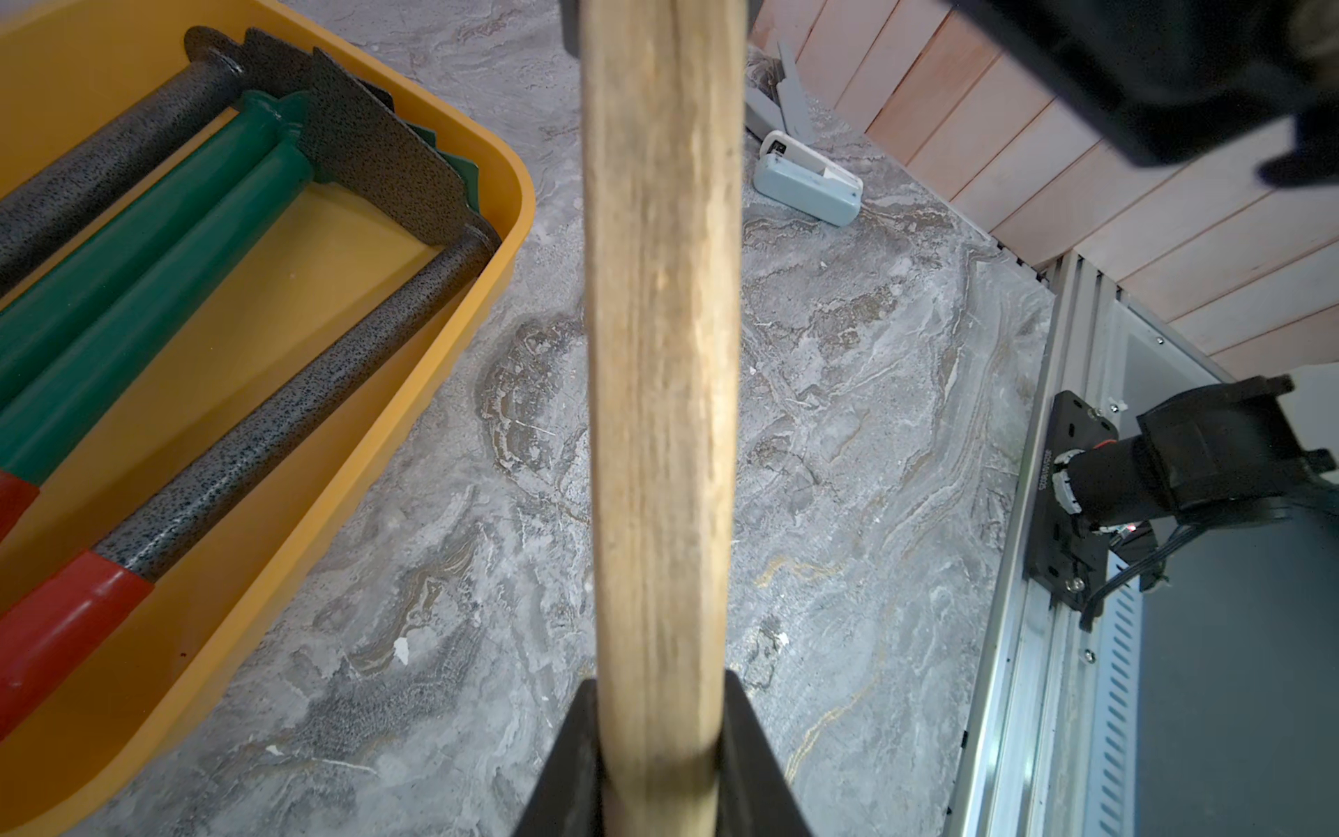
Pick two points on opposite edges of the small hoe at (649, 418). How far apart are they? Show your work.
Physical size ≈ 2.0 cm
Edge pixels: (589, 418), (737, 418)
Size in the image = 737 - 589 = 148 px
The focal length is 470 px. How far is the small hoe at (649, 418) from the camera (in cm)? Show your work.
Depth = focal length × physical size / size in the image = 470 × 2.0 / 148 = 6.4 cm
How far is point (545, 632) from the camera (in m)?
0.265
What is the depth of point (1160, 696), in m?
0.373
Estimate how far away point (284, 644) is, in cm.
23.0
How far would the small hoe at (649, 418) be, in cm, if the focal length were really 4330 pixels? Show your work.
Depth = focal length × physical size / size in the image = 4330 × 2.0 / 148 = 58.5 cm
